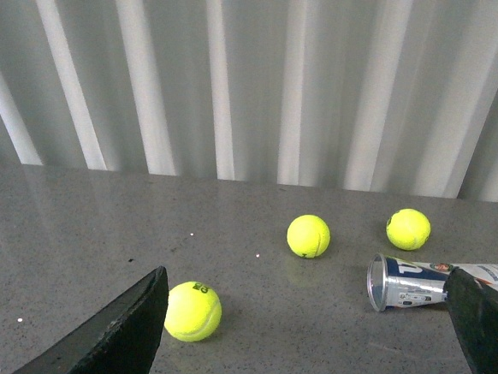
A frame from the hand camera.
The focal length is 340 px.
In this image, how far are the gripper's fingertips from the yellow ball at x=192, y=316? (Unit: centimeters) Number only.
29.3
